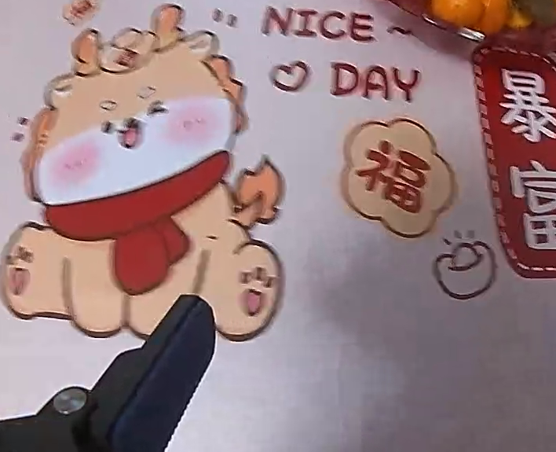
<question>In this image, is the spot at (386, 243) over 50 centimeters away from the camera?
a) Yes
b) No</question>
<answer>b</answer>
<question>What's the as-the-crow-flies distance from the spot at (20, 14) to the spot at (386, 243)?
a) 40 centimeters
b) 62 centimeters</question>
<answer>a</answer>
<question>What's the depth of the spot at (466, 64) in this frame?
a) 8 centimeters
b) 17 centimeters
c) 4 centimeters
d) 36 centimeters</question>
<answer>d</answer>
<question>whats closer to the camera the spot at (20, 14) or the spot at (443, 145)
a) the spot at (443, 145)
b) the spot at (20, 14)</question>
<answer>a</answer>
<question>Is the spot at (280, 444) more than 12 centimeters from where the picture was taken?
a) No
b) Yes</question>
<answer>b</answer>
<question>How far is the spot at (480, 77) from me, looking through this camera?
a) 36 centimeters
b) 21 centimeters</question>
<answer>a</answer>
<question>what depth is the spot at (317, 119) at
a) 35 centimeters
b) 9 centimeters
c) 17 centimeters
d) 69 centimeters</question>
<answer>a</answer>
